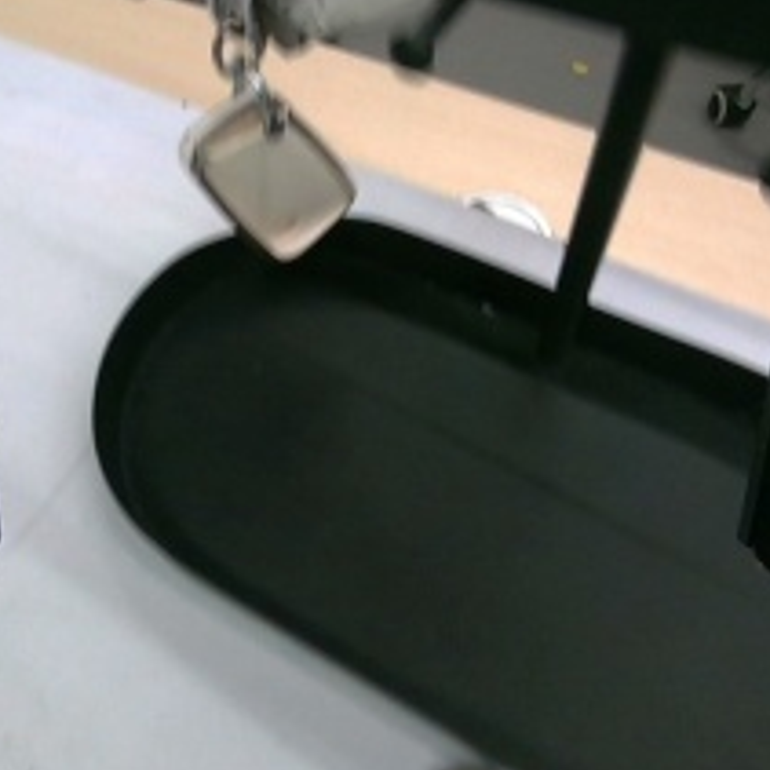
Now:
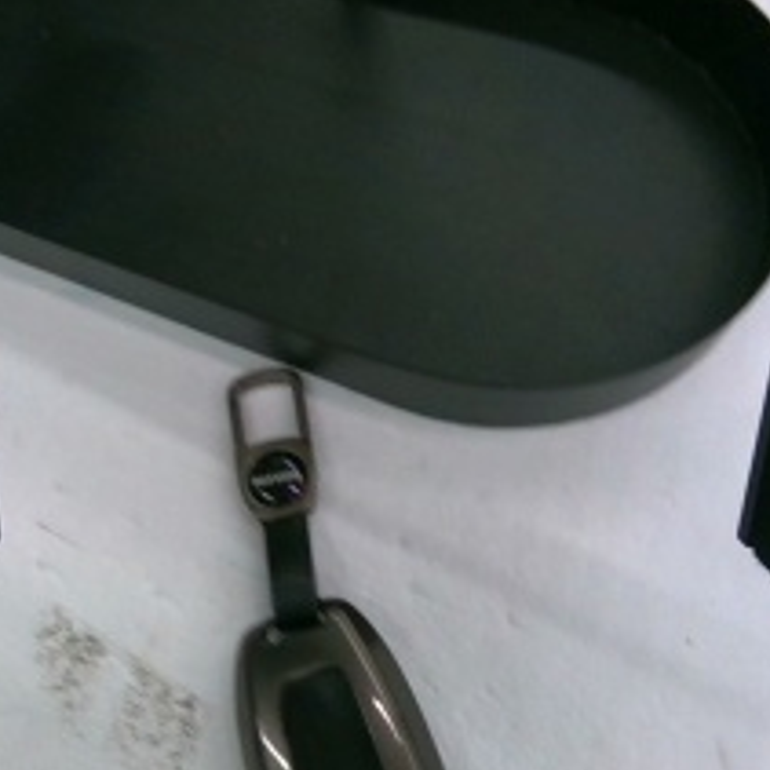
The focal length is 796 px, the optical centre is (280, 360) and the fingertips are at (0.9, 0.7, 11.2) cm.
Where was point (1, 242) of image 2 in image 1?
[215, 587]
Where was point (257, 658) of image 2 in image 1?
out of view
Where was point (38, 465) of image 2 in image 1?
out of view
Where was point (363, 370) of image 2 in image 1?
out of view
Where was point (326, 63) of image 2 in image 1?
[517, 443]
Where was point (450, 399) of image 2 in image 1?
out of view
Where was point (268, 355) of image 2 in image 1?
[470, 747]
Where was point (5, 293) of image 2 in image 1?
[220, 639]
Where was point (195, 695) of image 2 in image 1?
out of view
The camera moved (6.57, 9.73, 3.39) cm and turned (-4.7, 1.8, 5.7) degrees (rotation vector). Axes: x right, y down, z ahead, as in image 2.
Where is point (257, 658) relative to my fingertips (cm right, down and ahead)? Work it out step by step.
Match in image 1: out of view, so can't triangulate
Depth: about 18.1 cm
Right of the camera = (x - centre x) * depth / focal length = (257 - 280) * 18.1 / 796 = -0.5 cm
Down from the camera = (y - centre y) * depth / focal length = (658 - 360) * 18.1 / 796 = 6.8 cm
Offset = (right, down, depth) - fingertips = (-0.5, 6.8, 18.1) - (0.9, 0.7, 11.2) = (-1.4, 6.1, 6.9) cm
Is that point where the fingertips would close? no
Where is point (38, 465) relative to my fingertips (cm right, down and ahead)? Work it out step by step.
Match in image 1: out of view, so can't triangulate
Depth: about 22.5 cm
Right of the camera = (x - centre x) * depth / focal length = (38 - 280) * 22.5 / 796 = -6.8 cm
Down from the camera = (y - centre y) * depth / focal length = (465 - 360) * 22.5 / 796 = 3.0 cm
Offset = (right, down, depth) - fingertips = (-6.8, 3.0, 22.5) - (0.9, 0.7, 11.2) = (-7.7, 2.3, 11.3) cm
Is that point where the fingertips would close? no
